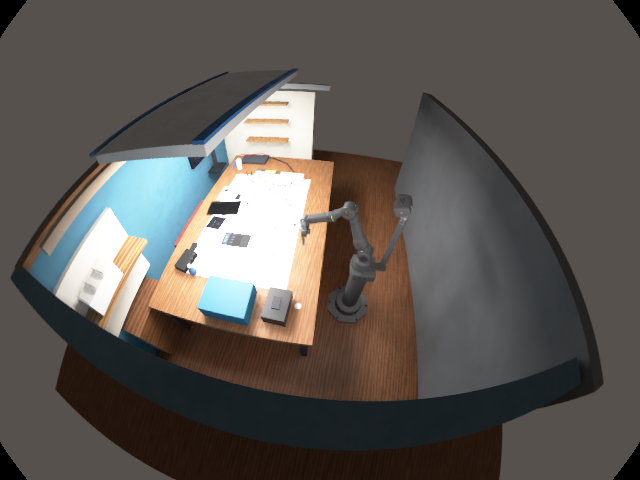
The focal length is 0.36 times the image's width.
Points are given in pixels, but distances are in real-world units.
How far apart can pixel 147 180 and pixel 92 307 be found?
1.31 metres

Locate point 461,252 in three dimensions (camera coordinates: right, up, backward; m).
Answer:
(1.225, -0.108, -1.712)

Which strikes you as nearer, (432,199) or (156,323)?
(156,323)

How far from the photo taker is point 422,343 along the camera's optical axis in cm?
212.6

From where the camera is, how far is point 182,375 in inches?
17.16

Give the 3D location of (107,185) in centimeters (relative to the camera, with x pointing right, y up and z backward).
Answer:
(-170.1, 43.6, -122.5)

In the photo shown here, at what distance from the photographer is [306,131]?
302.1cm

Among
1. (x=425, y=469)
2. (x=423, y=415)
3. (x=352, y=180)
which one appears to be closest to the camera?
(x=423, y=415)

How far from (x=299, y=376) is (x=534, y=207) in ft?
8.00

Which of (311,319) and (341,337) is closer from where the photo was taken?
(311,319)

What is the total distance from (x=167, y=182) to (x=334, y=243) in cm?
226.4

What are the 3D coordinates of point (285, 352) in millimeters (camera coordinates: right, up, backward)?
(-359, -1171, -2160)

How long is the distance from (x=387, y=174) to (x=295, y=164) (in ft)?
7.24

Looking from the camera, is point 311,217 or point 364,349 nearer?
point 311,217

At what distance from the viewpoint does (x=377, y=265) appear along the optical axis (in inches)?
75.05

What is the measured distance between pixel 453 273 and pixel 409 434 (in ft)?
5.70

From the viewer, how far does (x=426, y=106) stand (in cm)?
255.0

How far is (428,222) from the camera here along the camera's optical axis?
2474mm

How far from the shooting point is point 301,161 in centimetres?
311.5

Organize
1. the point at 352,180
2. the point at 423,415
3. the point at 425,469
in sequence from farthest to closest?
the point at 352,180
the point at 425,469
the point at 423,415

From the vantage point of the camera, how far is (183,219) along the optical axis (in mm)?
2484

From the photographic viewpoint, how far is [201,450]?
4.391ft

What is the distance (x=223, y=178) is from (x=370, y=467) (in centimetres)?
376.9
